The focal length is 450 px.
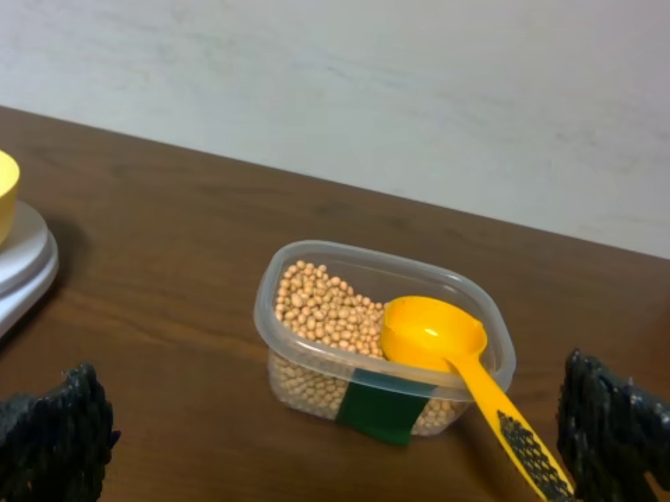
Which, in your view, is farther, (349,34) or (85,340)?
(349,34)

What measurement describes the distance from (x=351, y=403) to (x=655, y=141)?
0.562 metres

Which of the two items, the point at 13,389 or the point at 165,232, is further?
the point at 165,232

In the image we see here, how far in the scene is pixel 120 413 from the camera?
0.261 metres

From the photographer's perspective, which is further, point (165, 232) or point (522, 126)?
point (522, 126)

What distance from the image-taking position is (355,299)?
0.328m

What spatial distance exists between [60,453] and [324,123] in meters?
0.540

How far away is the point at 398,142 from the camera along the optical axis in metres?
0.591

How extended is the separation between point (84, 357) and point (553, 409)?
337mm

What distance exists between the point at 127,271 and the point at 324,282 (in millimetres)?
168

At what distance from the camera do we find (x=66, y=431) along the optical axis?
0.264ft

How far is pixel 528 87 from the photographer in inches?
21.84

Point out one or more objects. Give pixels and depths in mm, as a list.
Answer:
- tub [380,335]: 301 mm

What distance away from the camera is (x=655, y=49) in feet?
1.747

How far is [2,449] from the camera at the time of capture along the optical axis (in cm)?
6.7

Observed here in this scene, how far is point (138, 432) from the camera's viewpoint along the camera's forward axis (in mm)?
254

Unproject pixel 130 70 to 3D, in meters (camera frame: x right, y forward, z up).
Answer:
(-0.253, 0.549, 0.223)

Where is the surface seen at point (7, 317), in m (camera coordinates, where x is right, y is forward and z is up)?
(-0.204, 0.275, -0.041)
